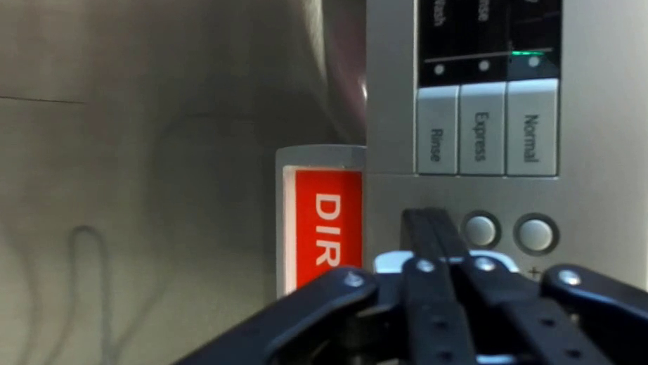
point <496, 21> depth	169 millimetres.
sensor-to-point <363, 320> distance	120 millimetres.
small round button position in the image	<481, 229>
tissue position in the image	Tissue not visible.
